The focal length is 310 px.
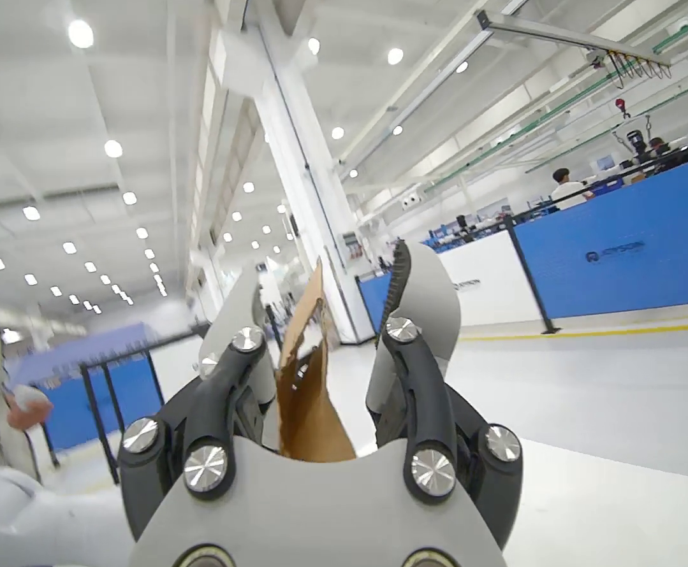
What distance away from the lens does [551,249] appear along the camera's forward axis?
102.51 inches

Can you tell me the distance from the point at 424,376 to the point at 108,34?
3.580 metres

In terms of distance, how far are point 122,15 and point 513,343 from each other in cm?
435.3

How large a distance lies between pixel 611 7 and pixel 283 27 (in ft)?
12.432

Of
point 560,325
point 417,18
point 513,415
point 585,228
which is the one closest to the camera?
point 513,415

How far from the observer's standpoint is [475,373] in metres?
2.574

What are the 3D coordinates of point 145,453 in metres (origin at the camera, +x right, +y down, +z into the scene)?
(-0.044, 0.037, 0.067)

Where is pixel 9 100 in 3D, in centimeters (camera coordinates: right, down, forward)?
(-292.8, -158.0, 226.3)

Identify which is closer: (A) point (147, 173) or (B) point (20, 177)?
(B) point (20, 177)

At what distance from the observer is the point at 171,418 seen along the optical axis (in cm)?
7.6

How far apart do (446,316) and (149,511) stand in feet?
0.289

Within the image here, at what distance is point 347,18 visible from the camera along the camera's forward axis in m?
3.038

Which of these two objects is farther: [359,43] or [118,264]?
[118,264]

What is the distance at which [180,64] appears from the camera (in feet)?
8.980

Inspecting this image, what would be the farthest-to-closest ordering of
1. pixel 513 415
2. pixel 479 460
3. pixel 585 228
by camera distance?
1. pixel 585 228
2. pixel 513 415
3. pixel 479 460

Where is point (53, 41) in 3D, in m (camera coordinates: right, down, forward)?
(-2.314, -1.914, 2.043)

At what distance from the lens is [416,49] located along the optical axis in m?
3.839

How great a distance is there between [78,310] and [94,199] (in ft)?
9.535

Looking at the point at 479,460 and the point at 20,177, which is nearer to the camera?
the point at 479,460

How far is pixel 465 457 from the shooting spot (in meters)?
0.073

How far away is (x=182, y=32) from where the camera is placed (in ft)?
8.034

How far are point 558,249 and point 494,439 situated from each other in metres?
3.063

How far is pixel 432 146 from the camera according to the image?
5176 mm
